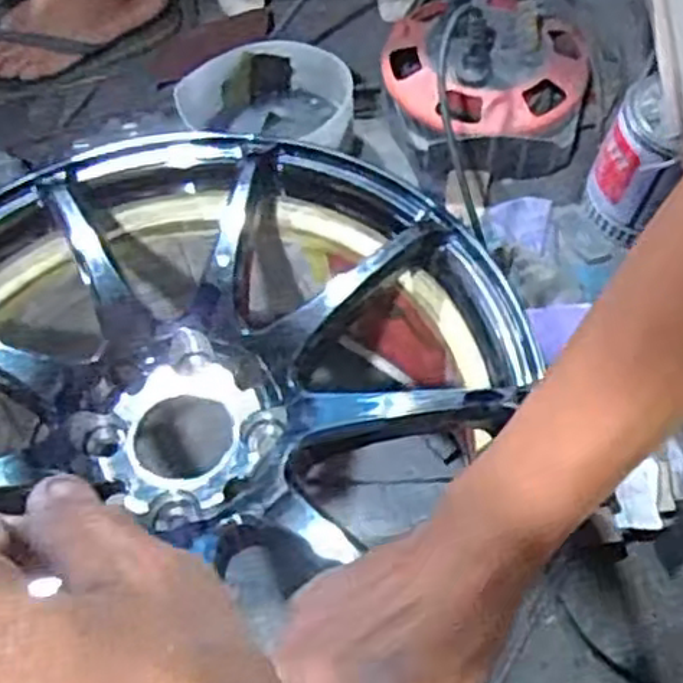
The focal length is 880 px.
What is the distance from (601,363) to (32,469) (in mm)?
336

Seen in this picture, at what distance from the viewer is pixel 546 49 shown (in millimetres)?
802

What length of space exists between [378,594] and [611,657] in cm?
32.2

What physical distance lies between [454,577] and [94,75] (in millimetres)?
742

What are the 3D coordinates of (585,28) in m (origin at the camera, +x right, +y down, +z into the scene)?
(0.281, -0.361, 0.968)

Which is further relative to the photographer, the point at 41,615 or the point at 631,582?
the point at 631,582

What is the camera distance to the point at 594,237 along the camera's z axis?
81.2 cm

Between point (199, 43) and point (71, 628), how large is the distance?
0.90 m

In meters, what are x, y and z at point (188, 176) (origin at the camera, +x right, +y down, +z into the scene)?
(-0.111, -0.120, 0.637)

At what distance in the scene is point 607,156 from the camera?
780 millimetres

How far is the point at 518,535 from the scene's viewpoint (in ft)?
1.17

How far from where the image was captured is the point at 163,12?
3.170ft

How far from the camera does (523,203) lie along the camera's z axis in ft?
2.65

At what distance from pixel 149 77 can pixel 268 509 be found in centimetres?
58.5

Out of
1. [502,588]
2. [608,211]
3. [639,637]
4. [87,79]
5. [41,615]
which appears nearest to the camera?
[41,615]

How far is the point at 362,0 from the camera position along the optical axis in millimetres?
990

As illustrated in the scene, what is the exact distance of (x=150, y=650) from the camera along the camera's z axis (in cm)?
14.2

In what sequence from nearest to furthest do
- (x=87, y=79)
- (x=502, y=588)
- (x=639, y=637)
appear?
(x=502, y=588) → (x=639, y=637) → (x=87, y=79)

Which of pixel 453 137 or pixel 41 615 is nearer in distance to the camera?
pixel 41 615

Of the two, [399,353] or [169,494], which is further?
[399,353]

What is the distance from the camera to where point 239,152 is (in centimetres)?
62.6

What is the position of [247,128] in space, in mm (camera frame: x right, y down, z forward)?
(-92, -209, 854)

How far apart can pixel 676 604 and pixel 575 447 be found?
0.36m
